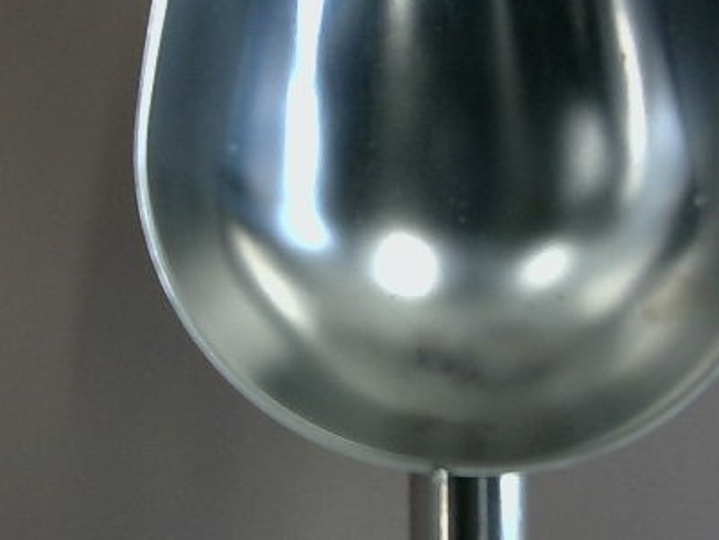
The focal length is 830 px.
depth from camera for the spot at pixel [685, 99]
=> I'd say 13.9 centimeters.
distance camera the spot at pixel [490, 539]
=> Maybe 11.4 centimeters.
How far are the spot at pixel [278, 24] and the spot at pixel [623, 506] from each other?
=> I'd say 31.4 centimeters.
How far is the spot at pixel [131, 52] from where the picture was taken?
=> It's about 30.7 centimeters away.
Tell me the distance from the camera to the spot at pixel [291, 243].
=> Maybe 13.7 centimeters.
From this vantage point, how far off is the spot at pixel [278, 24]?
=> 13.7 centimeters.
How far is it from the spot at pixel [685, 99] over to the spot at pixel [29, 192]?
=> Just about 25.8 centimeters.
